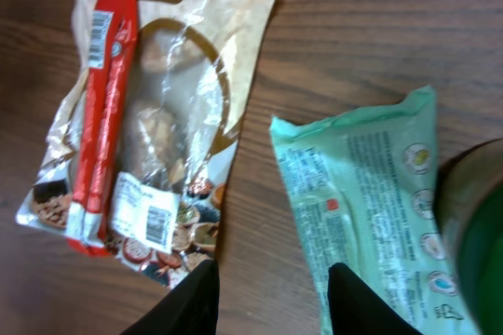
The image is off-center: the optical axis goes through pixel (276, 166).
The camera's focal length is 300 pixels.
Prompt: Find the barcode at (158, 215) in the camera frame (x right, y down, z forward) and report its coordinates in m.
Response: [-0.070, 0.029, 0.180]

Prompt: Position of the green packet w.r.t. the fingertips, camera axes x right, y down, z forward, in m.
Response: [0.036, -0.038, 0.040]

